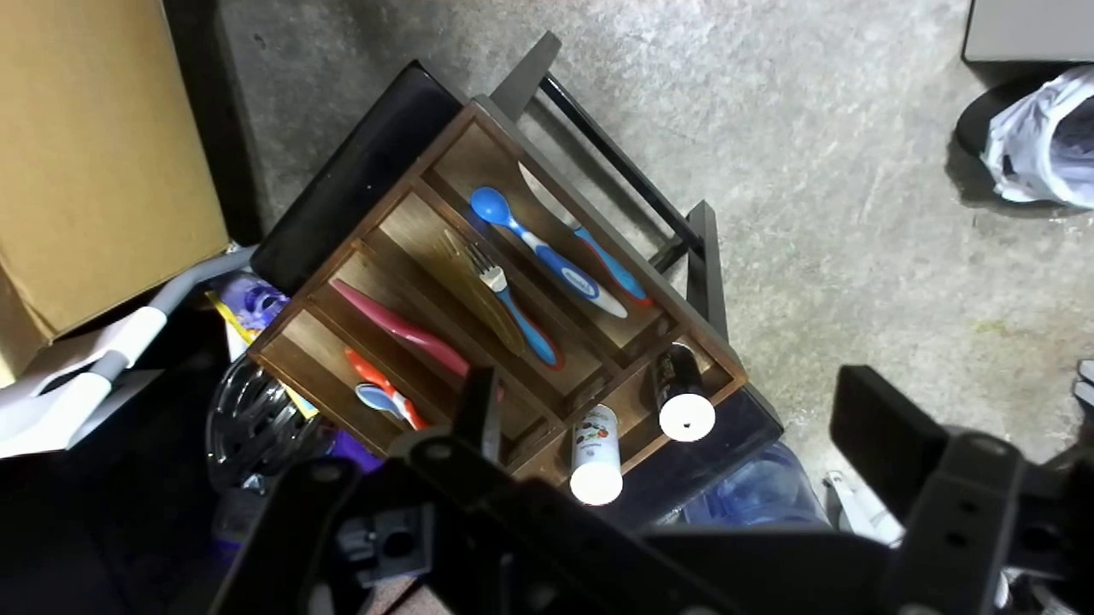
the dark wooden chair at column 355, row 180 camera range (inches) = 19.6
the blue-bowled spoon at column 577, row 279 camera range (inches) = 19.6
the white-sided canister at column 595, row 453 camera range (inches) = 20.1
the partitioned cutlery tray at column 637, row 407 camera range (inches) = 21.7
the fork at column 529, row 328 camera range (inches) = 20.6
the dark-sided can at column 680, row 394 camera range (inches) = 18.4
